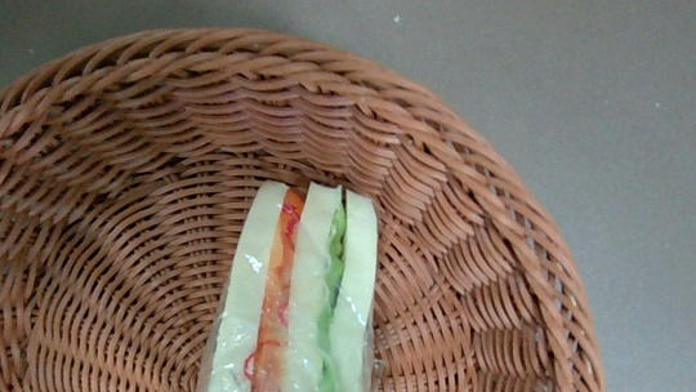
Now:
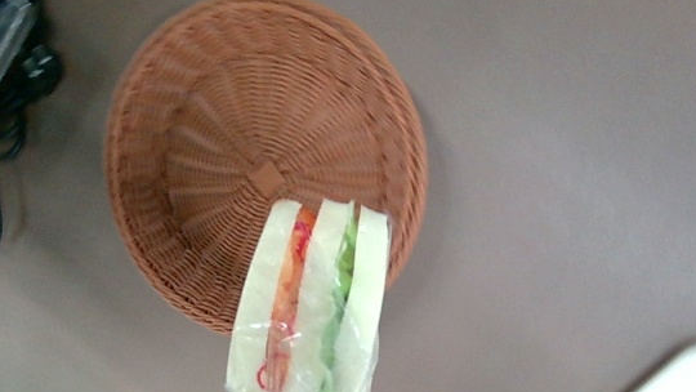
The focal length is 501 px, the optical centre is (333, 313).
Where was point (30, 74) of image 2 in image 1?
out of view
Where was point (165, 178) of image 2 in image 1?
[30, 310]
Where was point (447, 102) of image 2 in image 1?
[609, 389]
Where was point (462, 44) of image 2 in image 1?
[674, 308]
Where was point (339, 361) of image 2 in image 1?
moved
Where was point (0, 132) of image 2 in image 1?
out of view
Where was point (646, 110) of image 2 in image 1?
out of view
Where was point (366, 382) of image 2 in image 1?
moved
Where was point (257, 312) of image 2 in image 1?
moved
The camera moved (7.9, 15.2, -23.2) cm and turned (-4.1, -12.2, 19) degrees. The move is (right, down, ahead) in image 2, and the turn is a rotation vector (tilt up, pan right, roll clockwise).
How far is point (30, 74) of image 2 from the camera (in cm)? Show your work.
Same point in image 1: out of view, so can't triangulate
Estimated depth ≈ 46.8 cm
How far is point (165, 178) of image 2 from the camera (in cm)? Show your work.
Same point in image 1: (30, 310)
Lens distortion: small
Corrected for the turn = (30, 310) rotated by (4.1, 12.2, -19) degrees = (168, 349)
Disparity in y = 349 - 178 = 171 px
Pixels from centre = 349 - 313 = 36 px
Depth = (focal length × move down - pixels from centre × move ahead) / disparity = (501 × 15.2 - 36 × (-23.2)) / 171 = (7615.2 - (-835.2)) / 171 = 8450.4 / 171 = 49.4 cm
